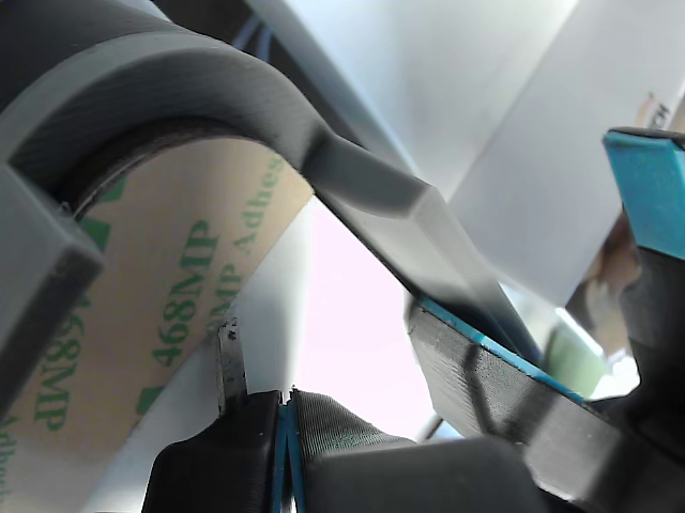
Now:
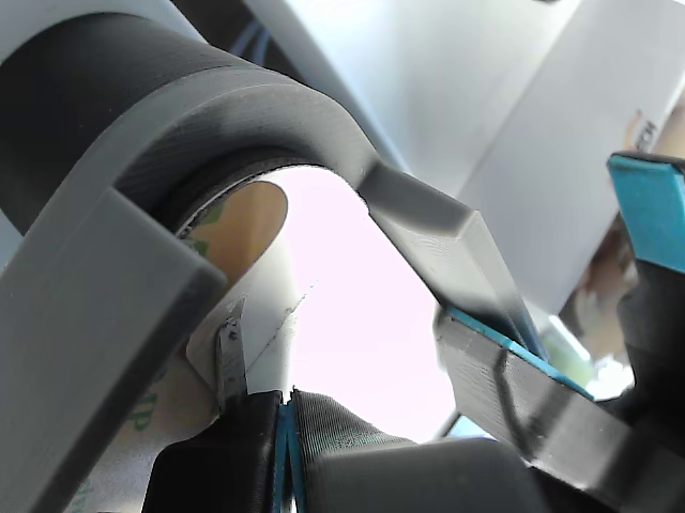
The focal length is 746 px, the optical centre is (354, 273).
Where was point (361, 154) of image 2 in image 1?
[304, 126]
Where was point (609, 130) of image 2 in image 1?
[620, 114]
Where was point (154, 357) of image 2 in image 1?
[26, 349]
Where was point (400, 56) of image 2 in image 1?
[394, 34]
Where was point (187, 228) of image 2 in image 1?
[86, 206]
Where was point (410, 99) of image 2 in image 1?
[406, 80]
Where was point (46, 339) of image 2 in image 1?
out of view
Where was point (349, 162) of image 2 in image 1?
[290, 135]
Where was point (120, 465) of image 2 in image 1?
[37, 464]
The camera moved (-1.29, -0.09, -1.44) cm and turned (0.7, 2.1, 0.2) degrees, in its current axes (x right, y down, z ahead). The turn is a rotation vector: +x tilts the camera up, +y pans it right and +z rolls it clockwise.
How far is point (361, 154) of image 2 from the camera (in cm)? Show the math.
Same point in image 1: (304, 126)
Lens distortion: small
Without the rotation = (304, 126) rotated by (-0.7, -2.1, -0.2) degrees = (276, 135)
Parallax in x = 276 − 361 = -85 px
Pixels from centre = 276 − 354 = -78 px
Depth = (focal length × move right − pixels from centre × move ahead) / parallax = (746 × (-1.29) − (-78) × (-1.44)) / (-85) = (-962.34 − 112.32) / (-85) = -1074.66 / (-85) = 12.6 cm
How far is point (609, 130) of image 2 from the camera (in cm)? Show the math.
Same point in image 1: (620, 114)
Lens distortion: too large to triangulate
Depth ≈ 33.1 cm
